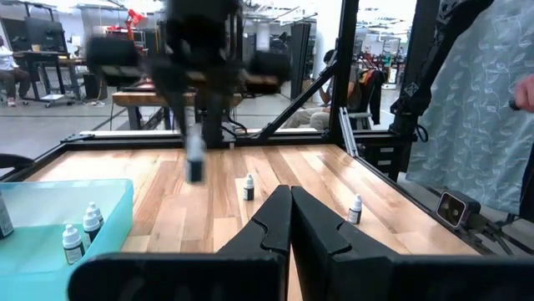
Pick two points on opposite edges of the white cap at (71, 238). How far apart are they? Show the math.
Actual size ~ 2.6 cm
Edge pixels: (71, 225), (71, 247)
Apparent size = 247 - 225 = 22 px
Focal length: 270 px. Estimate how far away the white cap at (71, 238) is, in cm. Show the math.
Distance from the camera = focal length * actual size / apparent size = 270 * 2.6 / 22 = 31.9 cm
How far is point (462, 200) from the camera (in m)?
0.40
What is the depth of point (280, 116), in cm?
77.8
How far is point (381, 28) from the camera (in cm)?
382.9
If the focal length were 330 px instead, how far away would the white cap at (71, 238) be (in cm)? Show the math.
Distance from the camera = focal length * actual size / apparent size = 330 * 2.6 / 22 = 39.0 cm
